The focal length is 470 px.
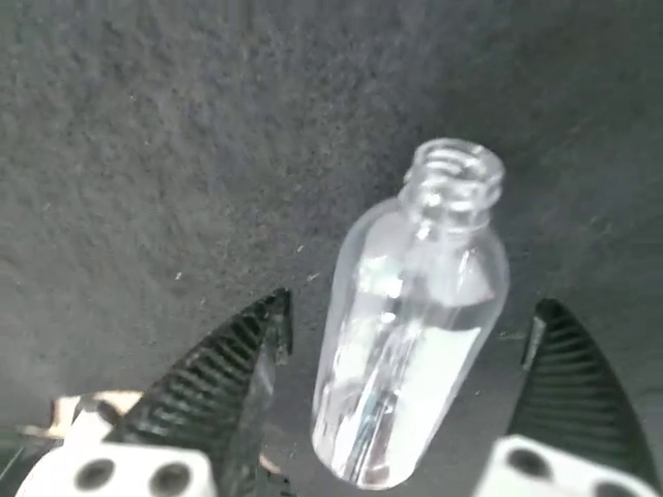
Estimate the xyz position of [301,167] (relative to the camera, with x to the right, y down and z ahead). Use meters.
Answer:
(-0.007, -0.021, 0.128)

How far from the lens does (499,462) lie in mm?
74

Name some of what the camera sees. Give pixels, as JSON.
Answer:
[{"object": "uncapped bottle", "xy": [414, 343]}]

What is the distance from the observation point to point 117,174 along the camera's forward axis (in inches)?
5.59

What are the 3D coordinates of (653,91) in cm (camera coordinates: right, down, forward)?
(6.9, -3.2, 9.9)

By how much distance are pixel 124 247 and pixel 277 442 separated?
4.71 inches

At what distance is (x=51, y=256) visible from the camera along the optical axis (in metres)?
0.171

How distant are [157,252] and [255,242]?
3.6 centimetres

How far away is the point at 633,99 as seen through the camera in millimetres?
101

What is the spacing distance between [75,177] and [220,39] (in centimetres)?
6.9

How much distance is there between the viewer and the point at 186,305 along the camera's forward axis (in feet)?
0.569

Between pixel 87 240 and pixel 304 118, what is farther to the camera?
pixel 87 240

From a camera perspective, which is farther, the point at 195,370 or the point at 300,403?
the point at 300,403

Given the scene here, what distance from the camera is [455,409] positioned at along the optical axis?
0.588 feet

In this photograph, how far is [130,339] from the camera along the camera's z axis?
194 mm

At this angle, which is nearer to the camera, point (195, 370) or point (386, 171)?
point (195, 370)

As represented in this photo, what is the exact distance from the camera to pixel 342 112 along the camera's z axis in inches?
4.56

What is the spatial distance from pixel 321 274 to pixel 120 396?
14.1 cm
